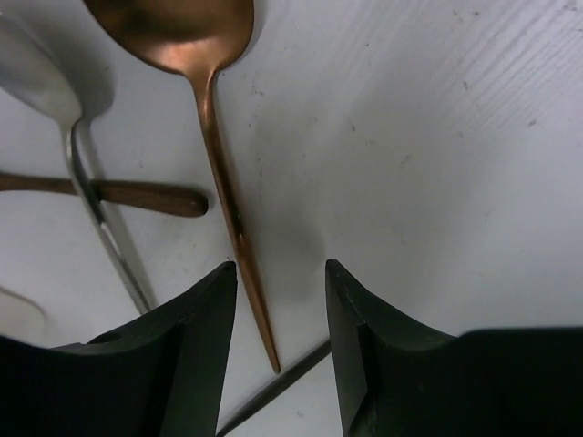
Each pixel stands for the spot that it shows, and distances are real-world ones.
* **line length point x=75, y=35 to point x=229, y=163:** 6.8 centimeters
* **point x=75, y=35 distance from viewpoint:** 12.4 centimeters
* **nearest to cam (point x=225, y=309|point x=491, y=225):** Point x=225, y=309
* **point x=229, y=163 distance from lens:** 14.3 centimeters
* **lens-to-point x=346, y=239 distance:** 15.7 centimeters
